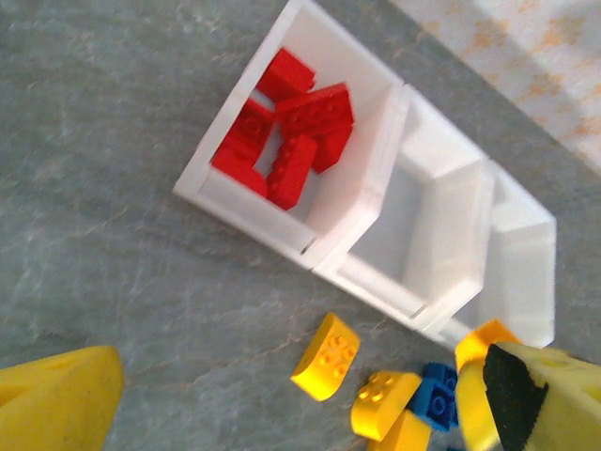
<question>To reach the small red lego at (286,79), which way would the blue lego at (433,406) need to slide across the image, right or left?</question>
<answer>left</answer>
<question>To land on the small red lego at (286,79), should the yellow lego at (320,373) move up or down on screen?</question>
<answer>up</answer>
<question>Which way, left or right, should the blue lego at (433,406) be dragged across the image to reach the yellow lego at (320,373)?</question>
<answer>left</answer>
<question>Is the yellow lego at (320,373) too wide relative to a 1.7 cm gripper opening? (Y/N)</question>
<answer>Y</answer>
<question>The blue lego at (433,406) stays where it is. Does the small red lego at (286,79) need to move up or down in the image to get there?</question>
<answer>down</answer>
